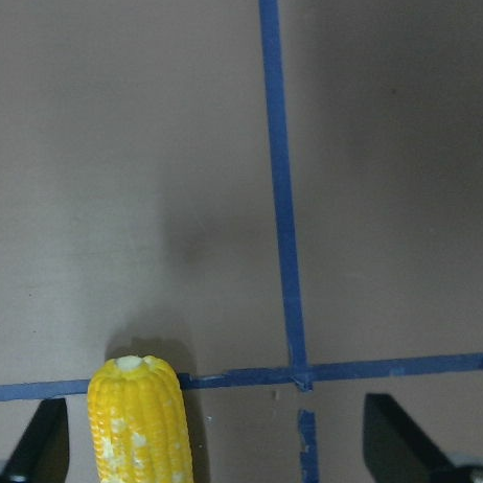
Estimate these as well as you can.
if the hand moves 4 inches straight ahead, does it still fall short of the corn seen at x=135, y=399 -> No.
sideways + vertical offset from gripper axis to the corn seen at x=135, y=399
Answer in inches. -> The gripper should go 1.3 inches to the left and 1.2 inches down.
